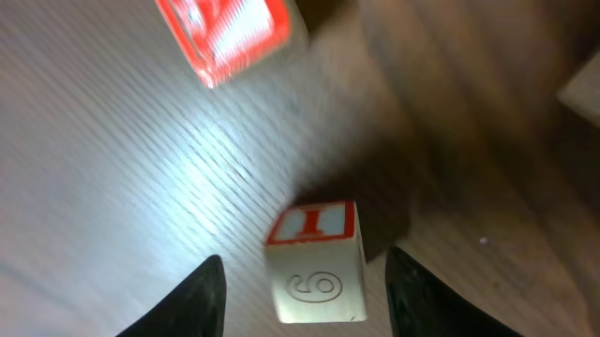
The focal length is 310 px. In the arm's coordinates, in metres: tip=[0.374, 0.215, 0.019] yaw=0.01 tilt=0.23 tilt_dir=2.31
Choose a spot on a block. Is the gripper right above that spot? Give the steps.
Block: pixel (313, 244)
Going straight down, the gripper lands at: (296, 278)
Gap right in the image: about 0.005 m
Gap up in the image: about 0.012 m
Image right, in the arm's axes = (cos(yaw), sin(yaw)) = (cos(0.01), sin(0.01)) = (1.000, 0.010)
Image up, in the arm's axes = (-sin(yaw), cos(yaw)) = (-0.010, 1.000)
Move = gap right * image right + gap up * image up = 0.005 * (1.000, 0.010) + 0.012 * (-0.010, 1.000) = (0.005, 0.012) m
Goal = tip + move = (0.374, 0.215) + (0.005, 0.012) = (0.379, 0.227) m
Length of the move = sqrt(0.005^2 + 0.012^2) = 0.013 m
Lined up (within 0.02 m)? 0.013 < 0.02, so yes
